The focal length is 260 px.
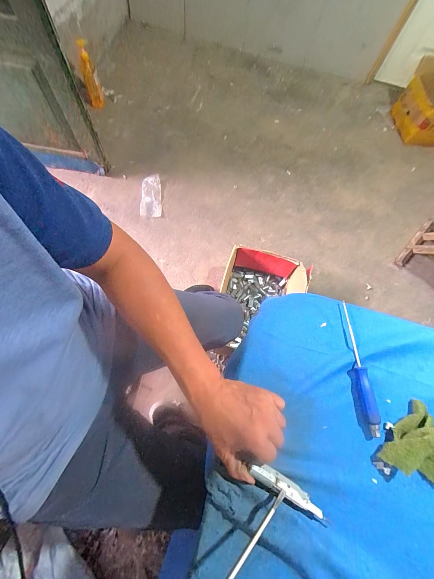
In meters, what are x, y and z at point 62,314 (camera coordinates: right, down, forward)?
(-0.201, 0.032, 0.337)

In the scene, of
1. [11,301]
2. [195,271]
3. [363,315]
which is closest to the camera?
[11,301]

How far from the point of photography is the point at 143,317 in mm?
339

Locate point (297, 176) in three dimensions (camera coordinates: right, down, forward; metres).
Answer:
(0.436, -0.609, 1.403)

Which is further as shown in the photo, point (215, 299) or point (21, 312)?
point (215, 299)

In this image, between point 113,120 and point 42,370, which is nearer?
point 42,370

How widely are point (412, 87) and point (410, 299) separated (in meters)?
1.232

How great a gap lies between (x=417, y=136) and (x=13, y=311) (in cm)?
200.1

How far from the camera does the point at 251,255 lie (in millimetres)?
1008

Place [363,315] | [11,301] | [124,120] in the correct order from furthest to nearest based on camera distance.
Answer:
[124,120] → [363,315] → [11,301]

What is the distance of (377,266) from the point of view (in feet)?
3.977

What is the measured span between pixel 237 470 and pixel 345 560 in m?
0.160

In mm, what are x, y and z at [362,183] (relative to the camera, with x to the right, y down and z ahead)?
(777, -566, 1381)

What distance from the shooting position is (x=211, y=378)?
0.340 metres

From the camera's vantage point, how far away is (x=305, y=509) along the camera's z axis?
12.33 inches

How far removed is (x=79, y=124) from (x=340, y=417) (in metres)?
1.216

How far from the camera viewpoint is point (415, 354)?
0.406 m

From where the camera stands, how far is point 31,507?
36.9cm

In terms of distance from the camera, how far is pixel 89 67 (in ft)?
4.134

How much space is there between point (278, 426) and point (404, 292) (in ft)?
3.839

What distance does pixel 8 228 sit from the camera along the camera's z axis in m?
0.227

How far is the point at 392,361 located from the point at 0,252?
516mm

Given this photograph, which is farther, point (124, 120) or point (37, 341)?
point (124, 120)
